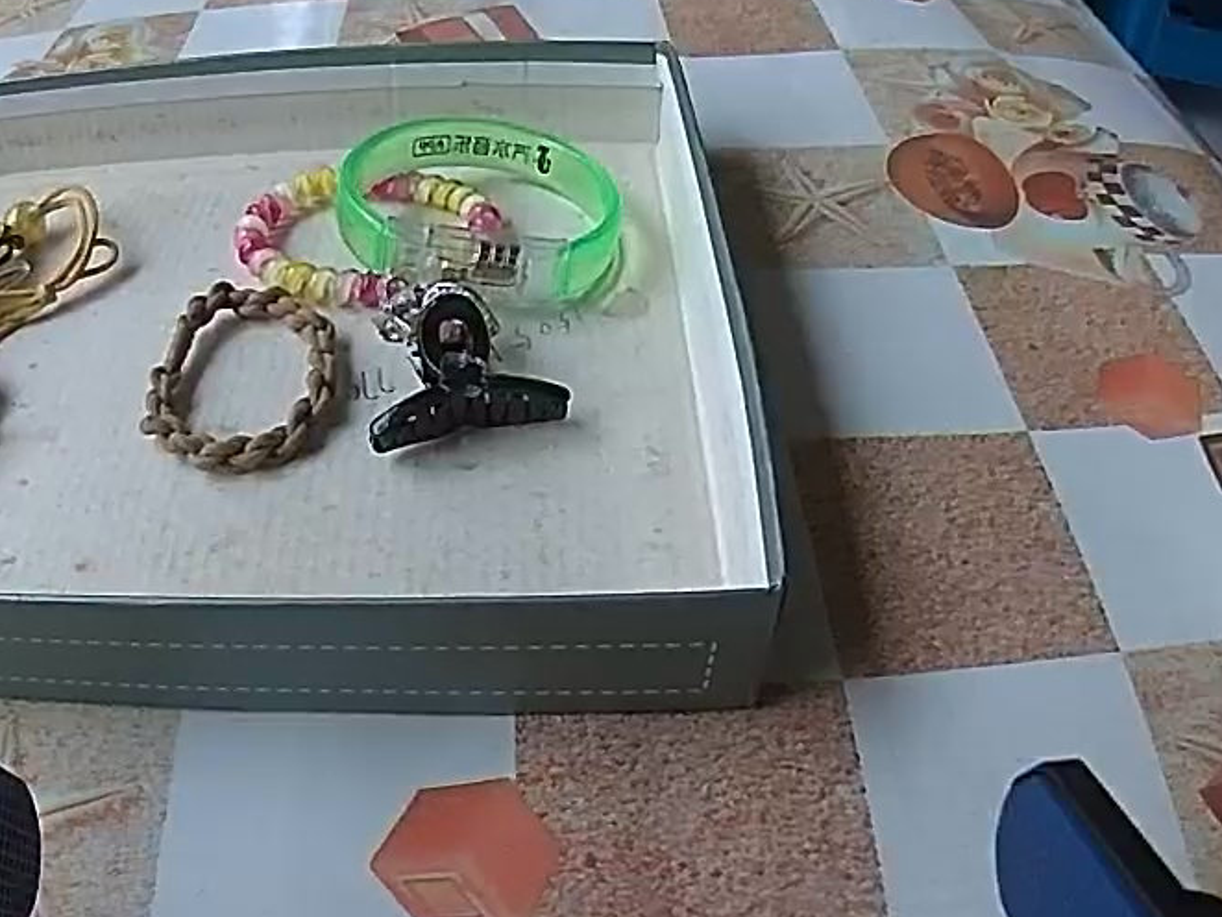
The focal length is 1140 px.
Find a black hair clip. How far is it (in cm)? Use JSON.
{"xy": [446, 328], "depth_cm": 25.6}
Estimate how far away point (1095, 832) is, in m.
0.082
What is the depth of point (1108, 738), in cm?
19.7
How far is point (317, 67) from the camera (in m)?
0.336
